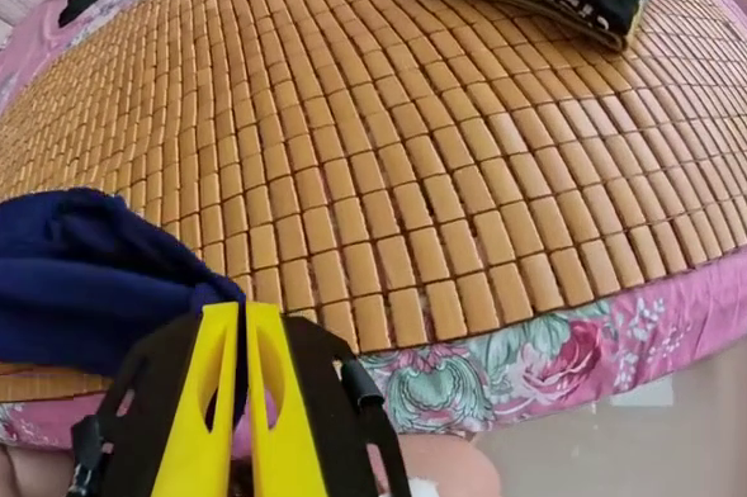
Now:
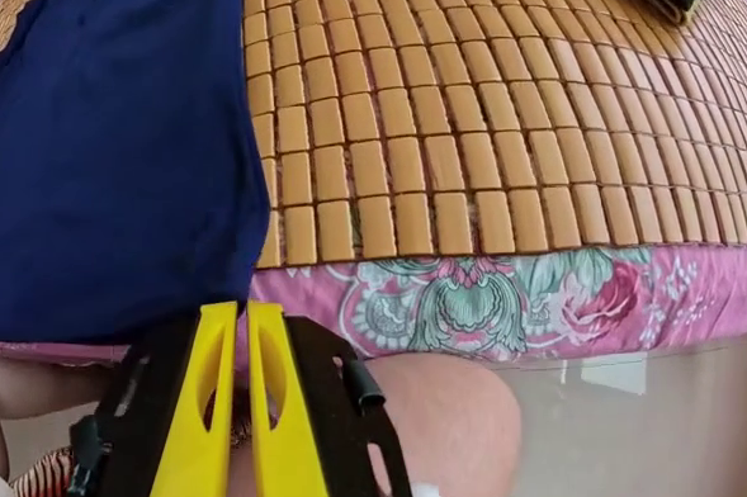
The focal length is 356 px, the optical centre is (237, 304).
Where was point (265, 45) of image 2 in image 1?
[236, 167]
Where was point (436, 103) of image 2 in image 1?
[386, 206]
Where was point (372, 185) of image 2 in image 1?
[333, 292]
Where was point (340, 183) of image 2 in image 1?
[306, 293]
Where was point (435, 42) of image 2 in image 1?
[382, 145]
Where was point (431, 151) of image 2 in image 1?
[383, 253]
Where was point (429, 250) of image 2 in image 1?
[387, 345]
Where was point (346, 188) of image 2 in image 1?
[311, 297]
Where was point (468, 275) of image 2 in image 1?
[426, 362]
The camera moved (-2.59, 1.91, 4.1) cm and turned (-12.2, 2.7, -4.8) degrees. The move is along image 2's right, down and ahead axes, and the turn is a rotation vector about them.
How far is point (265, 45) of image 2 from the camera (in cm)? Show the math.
Match in image 1: (236, 167)
Lens distortion: too large to triangulate
Depth: about 26.0 cm
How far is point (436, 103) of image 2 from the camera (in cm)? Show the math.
Match in image 1: (386, 206)
Lens distortion: too large to triangulate
Depth: about 20.1 cm
